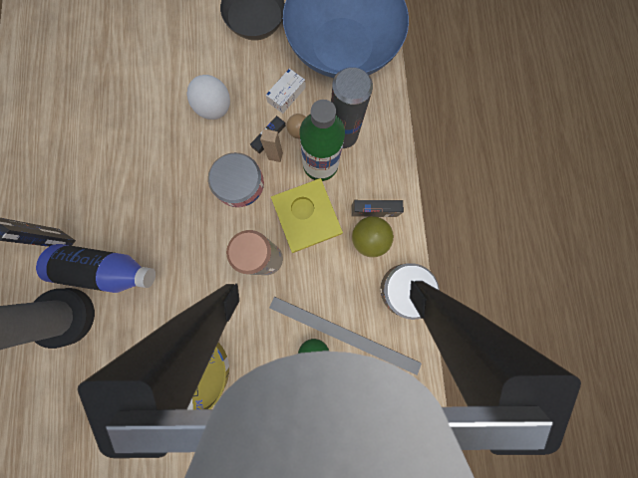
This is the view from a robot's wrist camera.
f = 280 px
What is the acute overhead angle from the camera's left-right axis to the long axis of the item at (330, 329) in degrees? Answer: 24
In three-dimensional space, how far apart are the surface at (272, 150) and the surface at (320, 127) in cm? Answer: 13
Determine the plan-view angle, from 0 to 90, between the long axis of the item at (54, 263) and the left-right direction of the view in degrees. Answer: 9
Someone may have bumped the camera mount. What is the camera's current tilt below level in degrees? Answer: 82
